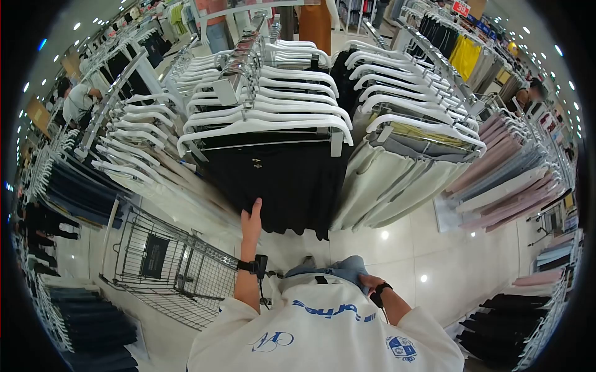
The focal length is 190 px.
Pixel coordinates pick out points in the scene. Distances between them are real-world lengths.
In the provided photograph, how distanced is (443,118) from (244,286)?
2.018 feet

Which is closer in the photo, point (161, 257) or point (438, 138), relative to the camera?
point (438, 138)

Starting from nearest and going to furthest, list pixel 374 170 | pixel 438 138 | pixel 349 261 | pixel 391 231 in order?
pixel 438 138 < pixel 374 170 < pixel 349 261 < pixel 391 231

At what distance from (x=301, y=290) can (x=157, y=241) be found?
0.871m

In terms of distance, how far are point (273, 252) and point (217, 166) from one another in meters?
1.158

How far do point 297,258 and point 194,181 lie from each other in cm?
109.7

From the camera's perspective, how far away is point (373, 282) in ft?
1.929

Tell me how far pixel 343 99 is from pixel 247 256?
55.1cm

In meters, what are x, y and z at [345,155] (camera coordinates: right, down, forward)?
(0.089, -0.057, 0.359)

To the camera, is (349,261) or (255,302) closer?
(255,302)

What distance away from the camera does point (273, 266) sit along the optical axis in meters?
1.346

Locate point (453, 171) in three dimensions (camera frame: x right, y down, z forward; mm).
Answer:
(457, -40, 431)

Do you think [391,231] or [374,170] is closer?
[374,170]

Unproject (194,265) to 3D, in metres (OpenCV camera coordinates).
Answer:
(-0.643, 0.493, 0.970)

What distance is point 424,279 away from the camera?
1206 mm

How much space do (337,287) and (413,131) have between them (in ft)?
1.391

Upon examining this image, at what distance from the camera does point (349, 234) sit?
139.1cm

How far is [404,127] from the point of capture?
0.387m

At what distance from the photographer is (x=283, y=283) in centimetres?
57.9

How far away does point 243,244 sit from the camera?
1.533 ft

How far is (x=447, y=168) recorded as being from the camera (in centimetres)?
41.9

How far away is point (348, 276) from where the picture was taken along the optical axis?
66.9 centimetres

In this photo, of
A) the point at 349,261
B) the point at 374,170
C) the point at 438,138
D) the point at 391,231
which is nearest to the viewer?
the point at 438,138
